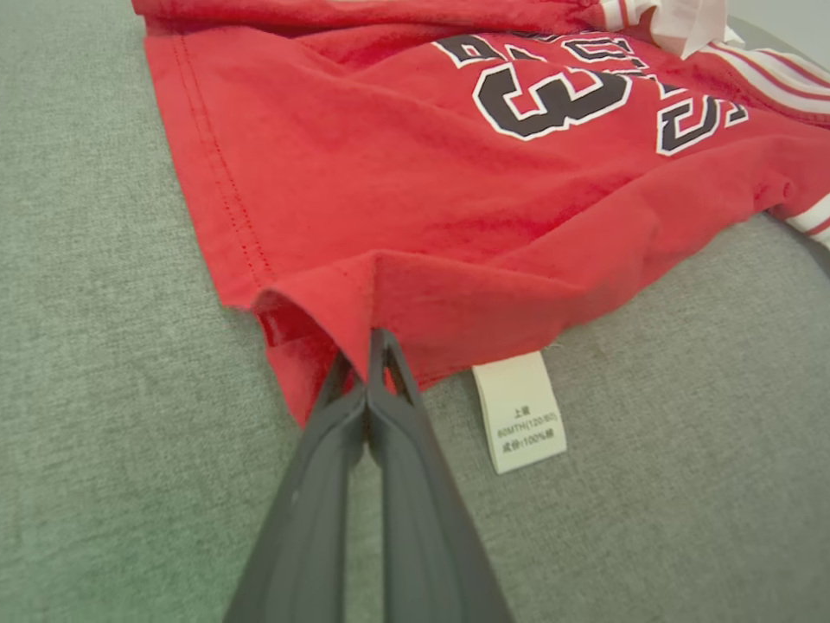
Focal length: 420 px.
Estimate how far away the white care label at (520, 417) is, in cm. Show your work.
Physical span ≈ 3.1 cm
Edges: (507, 359), (532, 463)
Span in the image = √((532 − 507)² + (463 − 359)²) = 107 px
Depth = focal length × physical span ÷ span in the image = 420 × 3.1 ÷ 107 = 12.2 cm
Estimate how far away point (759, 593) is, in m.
0.115
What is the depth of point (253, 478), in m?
0.106
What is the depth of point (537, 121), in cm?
19.8
